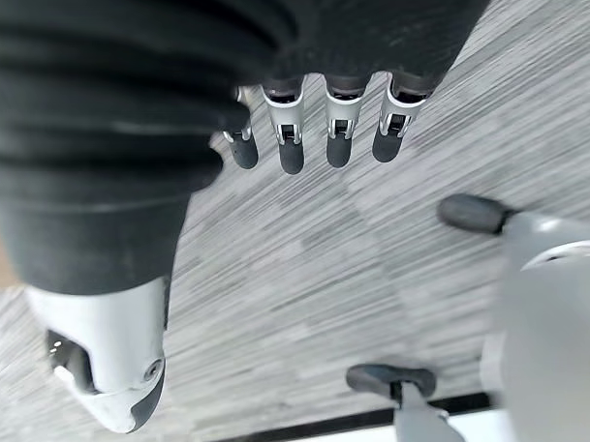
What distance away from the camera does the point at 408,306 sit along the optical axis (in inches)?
25.95

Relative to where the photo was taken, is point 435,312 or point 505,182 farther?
point 435,312

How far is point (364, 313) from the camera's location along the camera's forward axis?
698 mm

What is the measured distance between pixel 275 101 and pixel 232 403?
1020 millimetres

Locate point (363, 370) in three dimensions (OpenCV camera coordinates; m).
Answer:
(0.155, 0.341, 0.691)

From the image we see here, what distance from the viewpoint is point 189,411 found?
1006 millimetres

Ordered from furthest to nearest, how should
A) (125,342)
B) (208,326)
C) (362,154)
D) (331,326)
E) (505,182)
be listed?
(208,326) → (331,326) → (362,154) → (505,182) → (125,342)

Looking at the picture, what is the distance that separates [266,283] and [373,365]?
0.32 meters

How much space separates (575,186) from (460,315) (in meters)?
0.30

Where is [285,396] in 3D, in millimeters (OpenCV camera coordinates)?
(-27, 484, 828)

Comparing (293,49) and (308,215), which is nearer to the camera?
(293,49)

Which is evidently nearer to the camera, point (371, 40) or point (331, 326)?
point (371, 40)

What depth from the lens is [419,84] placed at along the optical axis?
0.365 ft

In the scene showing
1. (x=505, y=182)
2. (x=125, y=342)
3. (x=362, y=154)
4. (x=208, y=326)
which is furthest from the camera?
(x=208, y=326)

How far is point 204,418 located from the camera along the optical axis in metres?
0.98

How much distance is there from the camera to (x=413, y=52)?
0.241ft

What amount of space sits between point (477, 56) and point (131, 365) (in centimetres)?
64.0

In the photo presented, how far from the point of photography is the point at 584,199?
1.638 ft

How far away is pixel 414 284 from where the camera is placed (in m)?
0.65

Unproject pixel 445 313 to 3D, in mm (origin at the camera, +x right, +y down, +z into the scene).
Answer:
(306, 191, 636)

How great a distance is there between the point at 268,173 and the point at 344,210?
0.20m

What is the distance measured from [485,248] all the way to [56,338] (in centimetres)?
66.7

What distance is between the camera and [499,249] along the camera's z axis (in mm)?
580
